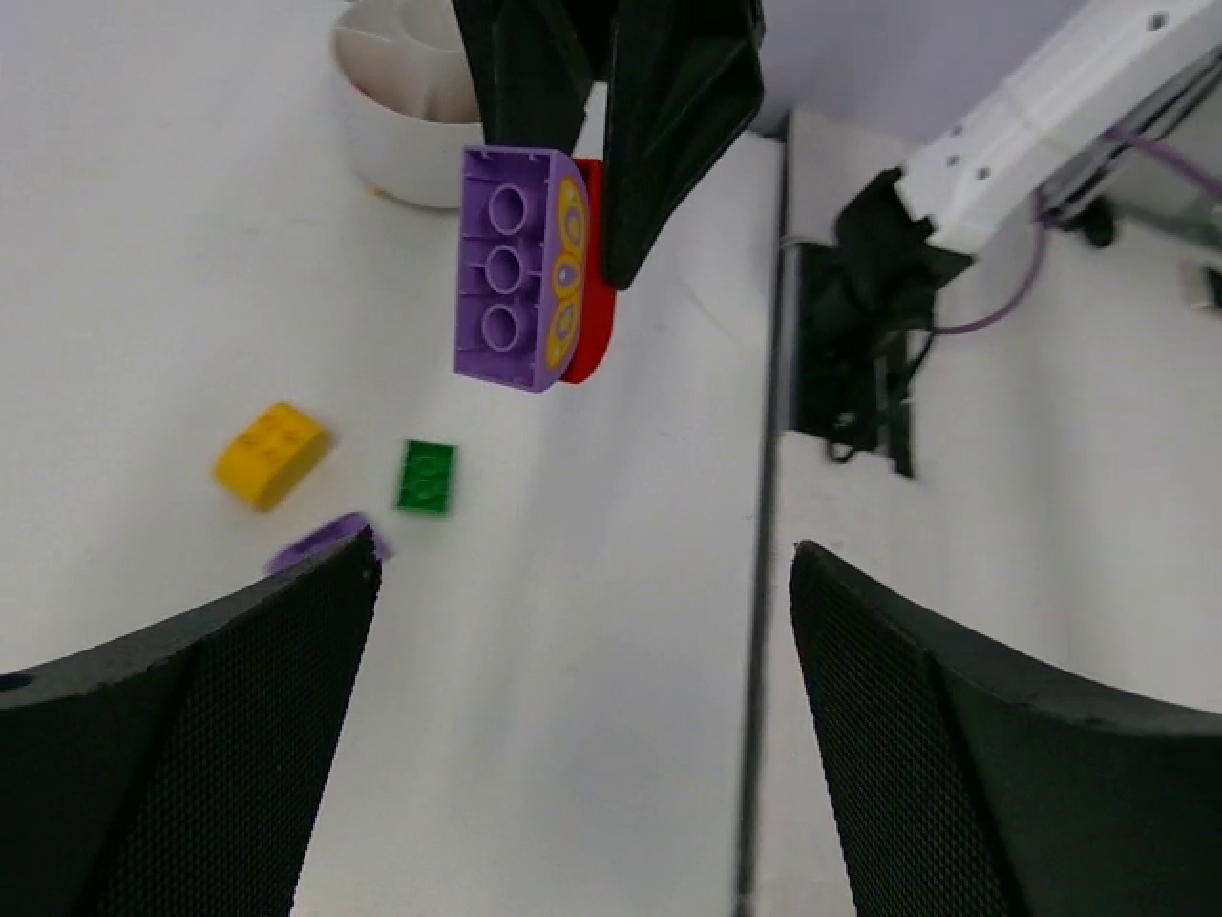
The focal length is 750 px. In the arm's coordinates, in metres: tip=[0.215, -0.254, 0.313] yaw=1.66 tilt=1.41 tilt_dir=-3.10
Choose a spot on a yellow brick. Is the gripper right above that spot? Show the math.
Yellow brick: at (277, 449)
Going straight down, the gripper lands at: (458, 766)
Gap right in the image ~ -0.122 m
Gap up in the image ~ 0.158 m
Image right, in the arm's axes = (cos(yaw), sin(yaw)) = (cos(1.66), sin(1.66)) = (-0.089, 0.996)
Image up, in the arm's axes = (-sin(yaw), cos(yaw)) = (-0.996, -0.089)
Move = gap right * image right + gap up * image up = -0.122 * (-0.089, 0.996) + 0.158 * (-0.996, -0.089) = (-0.147, -0.136) m
New position = tip + move = (0.215, -0.254) + (-0.147, -0.136) = (0.068, -0.390) m
Length of the move = sqrt((-0.147)**2 + (-0.136)**2) = 0.200 m
Lined up (within 0.02 m)? 0.200 >= 0.02, so no
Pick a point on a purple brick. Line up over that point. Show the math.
Purple brick: at (524, 234)
Going straight down, the gripper lands at: (458, 766)
Gap right in the image ~ -0.016 m (measured in the arm's xy plane; from this camera angle, the point appears right of the landing spot)
Gap up in the image ~ 0.094 m
Image right, in the arm's axes = (cos(yaw), sin(yaw)) = (cos(1.66), sin(1.66)) = (-0.089, 0.996)
Image up, in the arm's axes = (-sin(yaw), cos(yaw)) = (-0.996, -0.089)
Move = gap right * image right + gap up * image up = -0.016 * (-0.089, 0.996) + 0.094 * (-0.996, -0.089) = (-0.092, -0.024) m
New position = tip + move = (0.215, -0.254) + (-0.092, -0.024) = (0.123, -0.278) m
Length of the move = sqrt((-0.092)**2 + (-0.024)**2) = 0.095 m
Already lined up (within 0.02 m)? 0.095 >= 0.02, so no
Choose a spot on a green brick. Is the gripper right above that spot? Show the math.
Green brick: at (426, 478)
Going straight down, the gripper lands at: (458, 766)
Gap right in the image ~ -0.038 m
Gap up in the image ~ 0.160 m
Image right, in the arm's axes = (cos(yaw), sin(yaw)) = (cos(1.66), sin(1.66)) = (-0.089, 0.996)
Image up, in the arm's axes = (-sin(yaw), cos(yaw)) = (-0.996, -0.089)
Move = gap right * image right + gap up * image up = -0.038 * (-0.089, 0.996) + 0.160 * (-0.996, -0.089) = (-0.156, -0.052) m
New position = tip + move = (0.215, -0.254) + (-0.156, -0.052) = (0.059, -0.306) m
Length of the move = sqrt((-0.156)**2 + (-0.052)**2) = 0.164 m
Lined up (within 0.02 m)? 0.164 >= 0.02, so no
